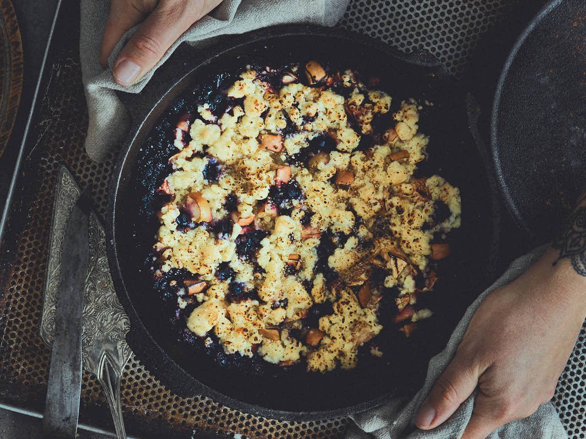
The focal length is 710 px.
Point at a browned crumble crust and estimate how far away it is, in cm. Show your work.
Pixel: (299, 218)
Edges: (257, 354), (349, 71)
Span in the image = sqrt((349 - 257)^2 + (354 - 71)^2) = 298 px
Actual span: about 20.1 cm
Distance = focal length * actual span / span in the image = 710 * 20.1 / 298 = 47.9 cm
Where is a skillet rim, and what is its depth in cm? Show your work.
Pixel: (117, 177)
Edges: (191, 393), (279, 27)
Span in the image = sqrt((279 - 191)^2 + (393 - 27)^2) = 376 px
Actual span: about 23.4 cm
Distance = focal length * actual span / span in the image = 710 * 23.4 / 376 = 44.2 cm
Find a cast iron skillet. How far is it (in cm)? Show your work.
Pixel: (397, 350)
Edges: (213, 397), (403, 55)
Span in the image = sqrt((403 - 213)^2 + (397 - 55)^2) = 391 px
Actual span: about 26.2 cm
Distance = focal length * actual span / span in the image = 710 * 26.2 / 391 = 47.6 cm
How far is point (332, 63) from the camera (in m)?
0.484
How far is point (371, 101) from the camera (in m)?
0.484
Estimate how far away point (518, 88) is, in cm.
47.0
